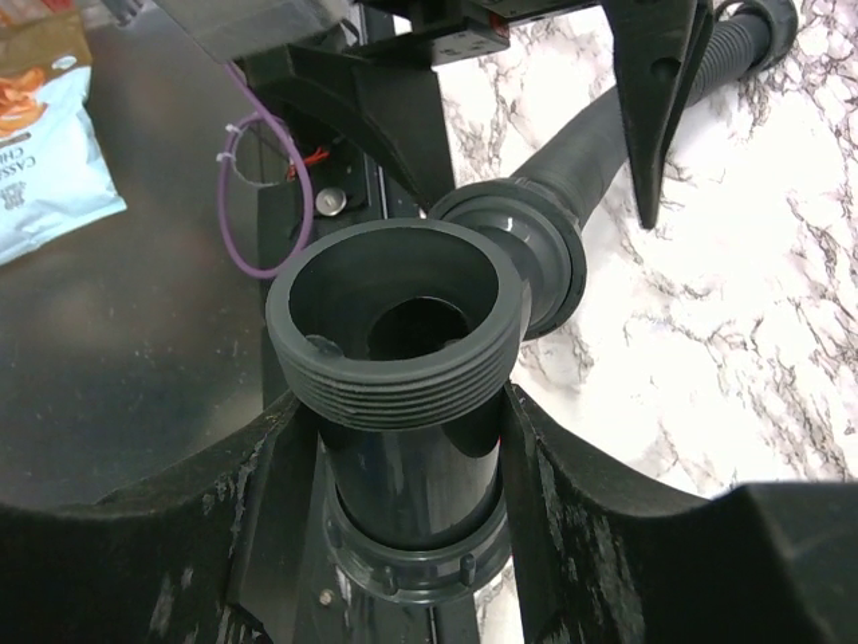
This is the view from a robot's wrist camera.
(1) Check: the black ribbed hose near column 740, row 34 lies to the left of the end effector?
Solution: no
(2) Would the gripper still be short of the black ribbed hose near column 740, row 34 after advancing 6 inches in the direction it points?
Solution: yes
